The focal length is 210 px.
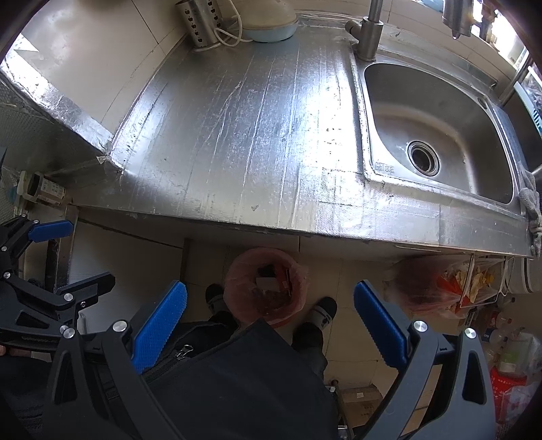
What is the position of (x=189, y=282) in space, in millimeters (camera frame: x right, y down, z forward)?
(-408, 297, 1007)

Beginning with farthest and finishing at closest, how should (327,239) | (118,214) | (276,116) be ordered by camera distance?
(118,214) > (276,116) > (327,239)

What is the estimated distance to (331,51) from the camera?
0.330m

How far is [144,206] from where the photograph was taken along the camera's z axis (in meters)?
0.316

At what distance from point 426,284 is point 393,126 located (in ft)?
1.397

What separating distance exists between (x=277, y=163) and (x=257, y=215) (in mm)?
79

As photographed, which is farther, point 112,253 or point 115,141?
point 112,253

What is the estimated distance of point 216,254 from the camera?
1023 mm

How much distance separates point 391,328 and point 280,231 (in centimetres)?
21.1

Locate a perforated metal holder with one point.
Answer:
[203, 24]

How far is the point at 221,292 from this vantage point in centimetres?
96.8

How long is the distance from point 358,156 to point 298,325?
82.8 cm

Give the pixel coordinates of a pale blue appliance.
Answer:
(271, 24)

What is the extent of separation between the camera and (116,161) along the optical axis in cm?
31.7

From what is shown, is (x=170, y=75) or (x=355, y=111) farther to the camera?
(x=170, y=75)

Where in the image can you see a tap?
(369, 34)

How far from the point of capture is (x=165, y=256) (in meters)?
0.857

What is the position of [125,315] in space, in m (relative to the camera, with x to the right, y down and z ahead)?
(-0.535, 0.337, 0.598)

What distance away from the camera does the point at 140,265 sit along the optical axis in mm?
695

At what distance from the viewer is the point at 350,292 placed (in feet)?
2.905
